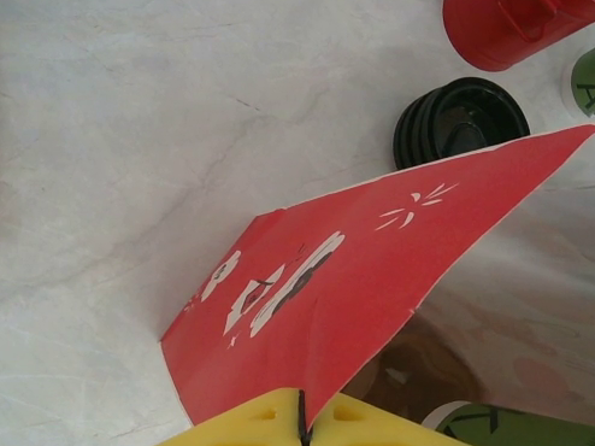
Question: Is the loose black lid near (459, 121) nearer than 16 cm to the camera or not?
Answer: No.

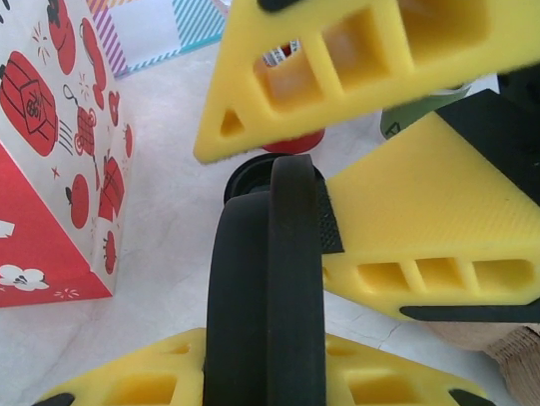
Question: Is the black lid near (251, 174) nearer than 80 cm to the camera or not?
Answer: Yes.

